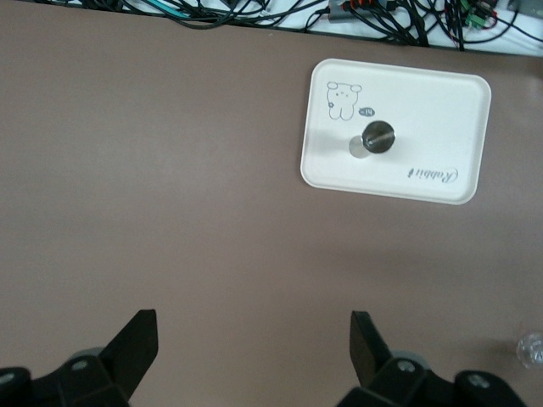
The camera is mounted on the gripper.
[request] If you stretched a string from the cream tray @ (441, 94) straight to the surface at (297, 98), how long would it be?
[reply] 25.0 centimetres
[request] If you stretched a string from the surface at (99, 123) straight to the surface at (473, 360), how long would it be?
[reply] 80.3 centimetres
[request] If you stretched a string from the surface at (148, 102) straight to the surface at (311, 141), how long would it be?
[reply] 29.8 centimetres
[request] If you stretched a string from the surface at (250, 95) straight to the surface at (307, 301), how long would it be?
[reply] 38.2 centimetres
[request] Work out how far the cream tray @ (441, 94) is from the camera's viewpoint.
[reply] 56.6 centimetres
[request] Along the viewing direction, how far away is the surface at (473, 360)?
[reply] 59.8 centimetres
